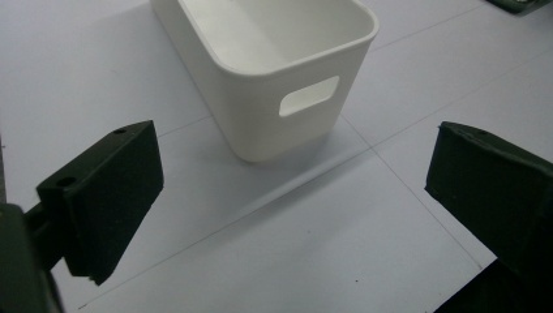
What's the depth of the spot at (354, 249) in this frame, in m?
0.180 m.
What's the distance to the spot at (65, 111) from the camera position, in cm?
23.2 cm.
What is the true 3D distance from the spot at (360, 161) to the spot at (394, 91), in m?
0.088 m.
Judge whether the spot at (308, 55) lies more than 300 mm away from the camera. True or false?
False.
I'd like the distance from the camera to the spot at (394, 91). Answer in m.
0.259 m.
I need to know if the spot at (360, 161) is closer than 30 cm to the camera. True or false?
True.
